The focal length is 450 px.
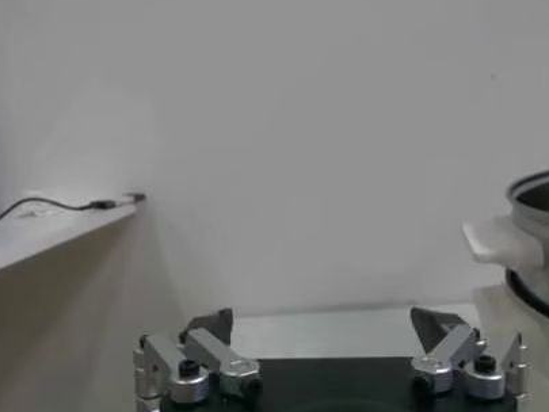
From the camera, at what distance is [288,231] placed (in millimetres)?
726

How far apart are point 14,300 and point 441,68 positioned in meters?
0.877

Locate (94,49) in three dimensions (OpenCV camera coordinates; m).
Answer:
(-0.289, -0.252, 0.733)

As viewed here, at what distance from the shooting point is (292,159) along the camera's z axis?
0.695m

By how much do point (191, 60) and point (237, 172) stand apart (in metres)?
0.186

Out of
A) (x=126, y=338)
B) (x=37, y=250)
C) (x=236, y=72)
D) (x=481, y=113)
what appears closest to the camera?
(x=37, y=250)

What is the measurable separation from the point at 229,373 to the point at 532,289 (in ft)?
0.847

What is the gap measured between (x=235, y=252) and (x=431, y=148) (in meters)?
0.357

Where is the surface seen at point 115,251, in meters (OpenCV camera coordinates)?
(-0.282, 0.081, 0.812)

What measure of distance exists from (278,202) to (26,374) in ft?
2.163

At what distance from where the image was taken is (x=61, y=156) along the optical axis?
0.795m

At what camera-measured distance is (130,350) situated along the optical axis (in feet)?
2.810

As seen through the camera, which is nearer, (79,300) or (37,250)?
(37,250)

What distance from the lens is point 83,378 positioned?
900mm

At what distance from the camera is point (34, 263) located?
0.860 metres

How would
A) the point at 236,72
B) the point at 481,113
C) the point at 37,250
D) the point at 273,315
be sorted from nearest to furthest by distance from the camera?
1. the point at 37,250
2. the point at 481,113
3. the point at 236,72
4. the point at 273,315

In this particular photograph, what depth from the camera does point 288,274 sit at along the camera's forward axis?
0.745 metres

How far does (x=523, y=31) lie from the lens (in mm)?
568

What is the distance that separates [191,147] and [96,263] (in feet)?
0.957

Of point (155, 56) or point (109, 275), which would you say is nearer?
point (155, 56)

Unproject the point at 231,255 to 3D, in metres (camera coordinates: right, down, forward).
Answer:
(-0.072, 0.084, 0.761)

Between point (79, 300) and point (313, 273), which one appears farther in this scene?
point (79, 300)

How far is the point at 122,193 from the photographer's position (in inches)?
30.77
